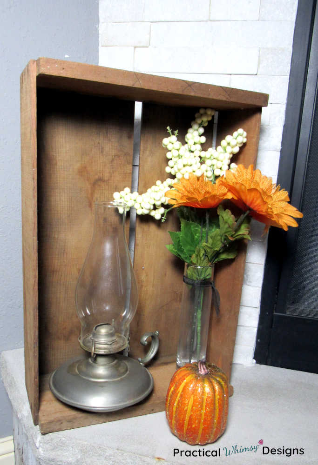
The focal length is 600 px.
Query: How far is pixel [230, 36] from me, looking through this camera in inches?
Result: 36.2 inches.
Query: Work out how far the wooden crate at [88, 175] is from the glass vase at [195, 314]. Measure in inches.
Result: 10.1 inches.
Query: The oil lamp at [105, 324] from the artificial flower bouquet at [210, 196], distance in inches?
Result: 9.3 inches.
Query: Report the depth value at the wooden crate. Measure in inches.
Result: 34.6 inches.
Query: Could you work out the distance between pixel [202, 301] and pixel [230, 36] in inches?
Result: 16.1 inches.
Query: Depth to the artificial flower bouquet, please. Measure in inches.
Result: 30.9 inches.
